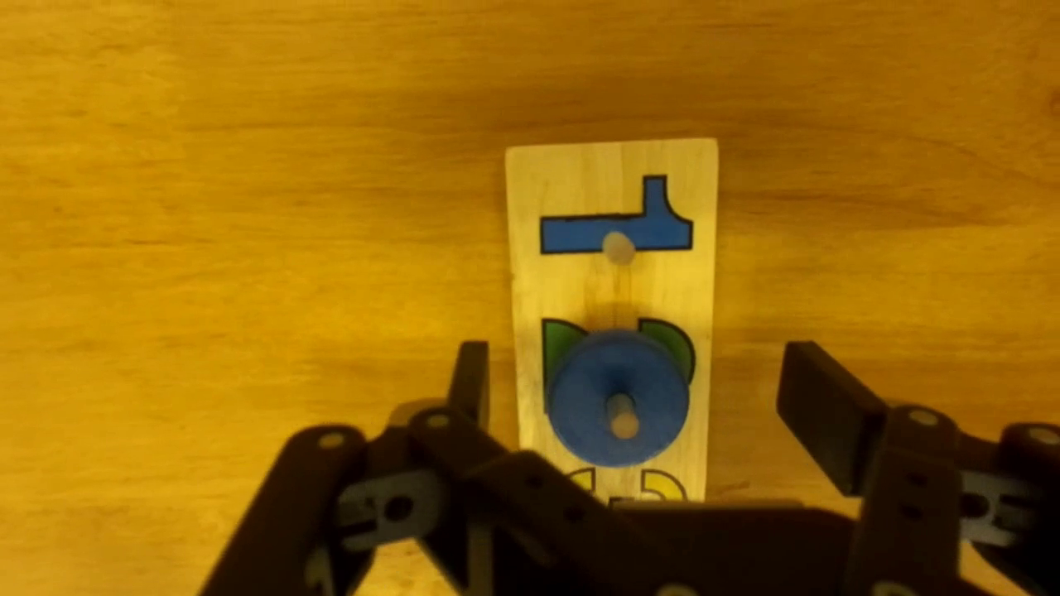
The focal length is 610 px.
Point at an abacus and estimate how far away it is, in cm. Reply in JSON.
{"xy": [571, 285], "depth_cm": 16.8}
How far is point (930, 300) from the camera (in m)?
0.171
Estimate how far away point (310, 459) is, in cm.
10.2
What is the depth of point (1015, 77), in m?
0.155
